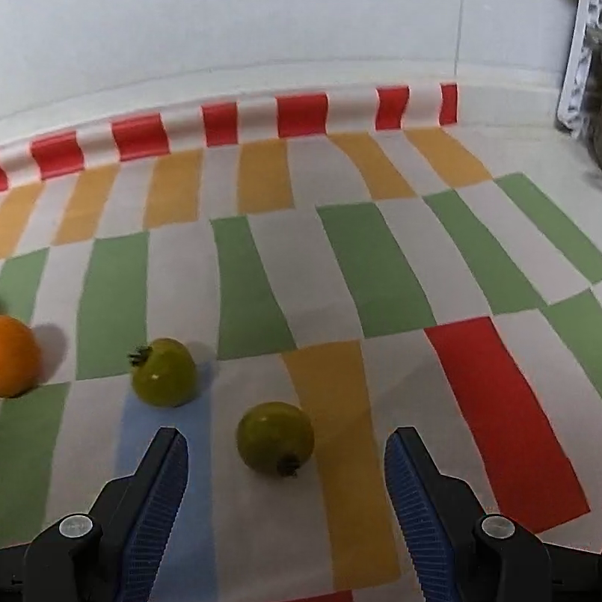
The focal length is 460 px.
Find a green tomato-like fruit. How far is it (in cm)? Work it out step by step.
Location: (161, 368)
Opposite edges: (161, 339), (167, 406)
Size in the image = sqrt((167 - 161)**2 + (406 - 339)**2) = 67 px
True size ~ 2.8 cm
Depth = focal length * true size / size in the image = 460 * 2.8 / 67 = 19.2 cm
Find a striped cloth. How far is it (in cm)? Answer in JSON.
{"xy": [339, 256], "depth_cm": 25.8}
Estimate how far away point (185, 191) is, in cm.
31.6
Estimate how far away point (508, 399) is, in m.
0.19
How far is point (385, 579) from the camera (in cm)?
13.7
